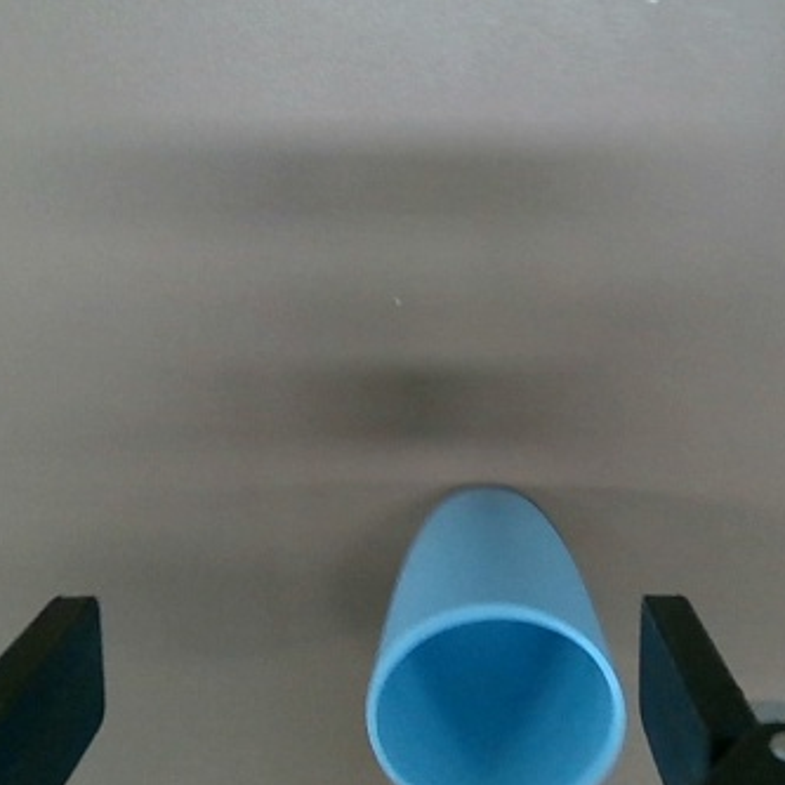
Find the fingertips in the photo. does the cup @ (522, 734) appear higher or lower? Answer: Lower
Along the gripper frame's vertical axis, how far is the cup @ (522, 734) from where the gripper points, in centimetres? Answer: 11.2 centimetres down
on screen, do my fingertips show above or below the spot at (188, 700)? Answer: Above
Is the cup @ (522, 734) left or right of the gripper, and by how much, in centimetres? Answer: 4.2 centimetres to the right
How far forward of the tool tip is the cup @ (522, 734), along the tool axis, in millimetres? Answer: Approx. 143 millimetres
